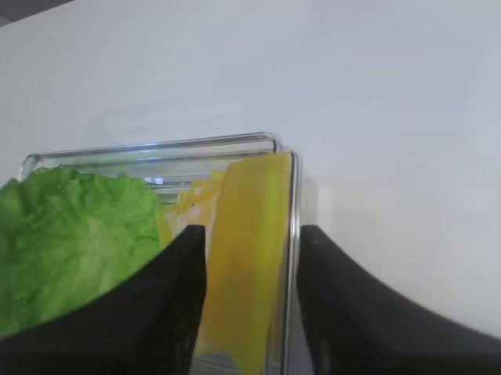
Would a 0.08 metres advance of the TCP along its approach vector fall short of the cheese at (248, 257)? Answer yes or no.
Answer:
no
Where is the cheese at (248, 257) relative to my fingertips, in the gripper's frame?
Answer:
left: 0.001 metres, then down: 0.029 metres, then forward: 0.042 metres
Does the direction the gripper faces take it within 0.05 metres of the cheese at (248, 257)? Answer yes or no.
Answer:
yes
